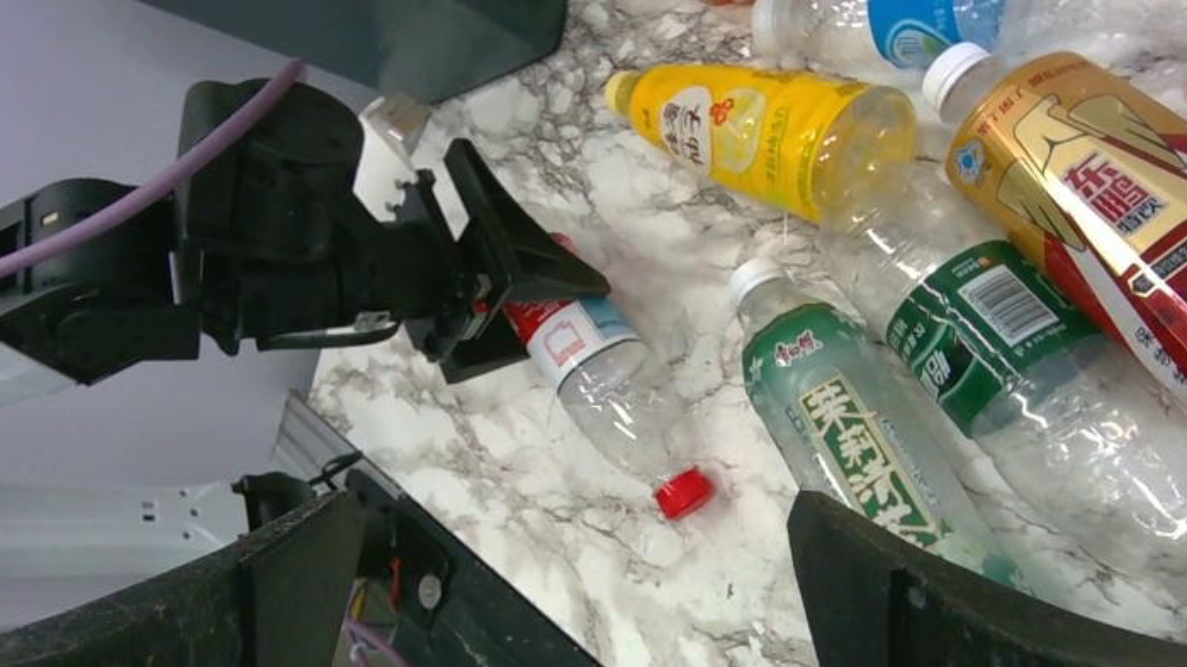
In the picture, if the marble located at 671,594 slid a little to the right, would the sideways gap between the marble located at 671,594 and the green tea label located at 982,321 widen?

no

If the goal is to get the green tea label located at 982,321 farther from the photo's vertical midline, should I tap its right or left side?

left

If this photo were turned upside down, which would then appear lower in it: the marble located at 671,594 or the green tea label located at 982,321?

the green tea label

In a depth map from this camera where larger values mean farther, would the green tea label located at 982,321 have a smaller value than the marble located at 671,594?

yes

